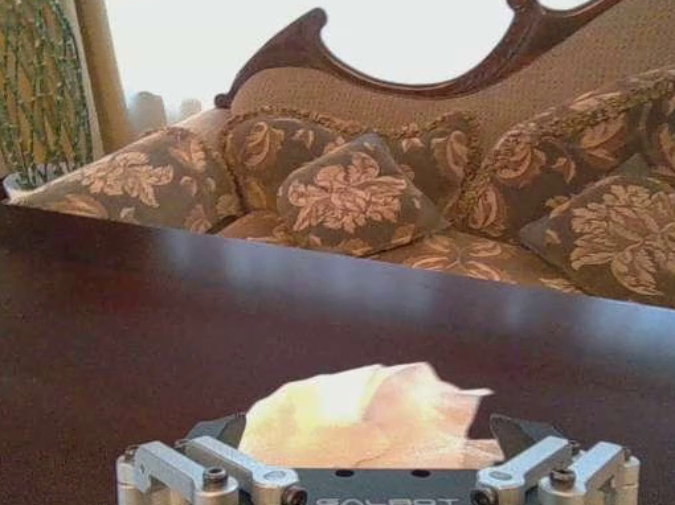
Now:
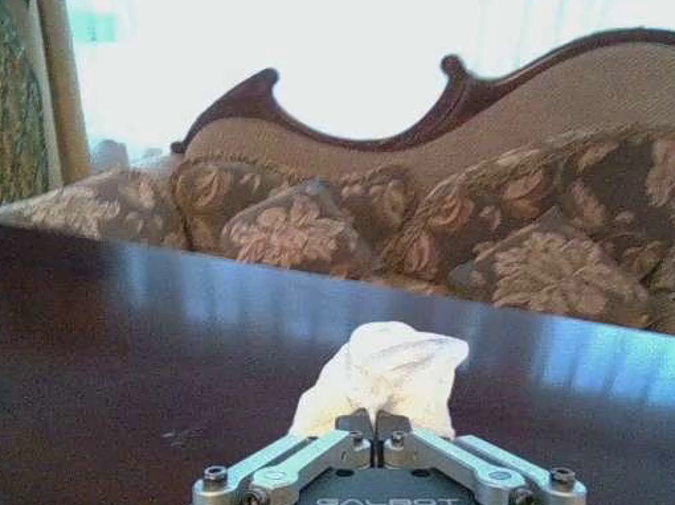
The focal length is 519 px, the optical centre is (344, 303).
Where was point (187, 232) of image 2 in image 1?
[239, 192]
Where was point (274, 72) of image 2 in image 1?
[322, 13]
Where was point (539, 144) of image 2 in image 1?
[620, 85]
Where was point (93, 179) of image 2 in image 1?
[142, 141]
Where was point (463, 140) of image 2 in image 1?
[531, 82]
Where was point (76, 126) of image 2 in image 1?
[111, 80]
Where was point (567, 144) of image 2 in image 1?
[653, 85]
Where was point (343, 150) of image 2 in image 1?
[399, 97]
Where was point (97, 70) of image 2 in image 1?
[128, 18]
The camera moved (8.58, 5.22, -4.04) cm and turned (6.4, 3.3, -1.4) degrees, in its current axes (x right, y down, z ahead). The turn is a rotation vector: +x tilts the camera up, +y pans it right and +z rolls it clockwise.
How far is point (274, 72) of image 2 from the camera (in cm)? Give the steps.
In image 1: (322, 13)
Lens distortion: small
Without the rotation = (322, 13) rotated by (-6.4, -3.3, 1.4) degrees = (300, 83)
Parallax in x = 300 - 274 = 26 px
Pixels from centre = 300 - 344 = -44 px
Depth = (focal length * move right - pixels from centre * move ahead) / parallax = (519 * 8.58 - (-44) * (-4.04)) / 26 = (4453.02 - 177.76) / 26 = 4275.26 / 26 = 164.4 cm
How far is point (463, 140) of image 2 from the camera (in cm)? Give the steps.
In image 1: (531, 82)
Lens distortion: small
Without the rotation = (531, 82) rotated by (-6.4, -3.3, 1.4) degrees = (496, 155)
Parallax in x = 496 - 463 = 33 px
Pixels from centre = 496 - 344 = 152 px
Depth = (focal length * move right - pixels from centre * move ahead) / parallax = (519 * 8.58 - 152 * (-4.04)) / 33 = (4453.02 - (-614.08)) / 33 = 5067.1 / 33 = 153.5 cm
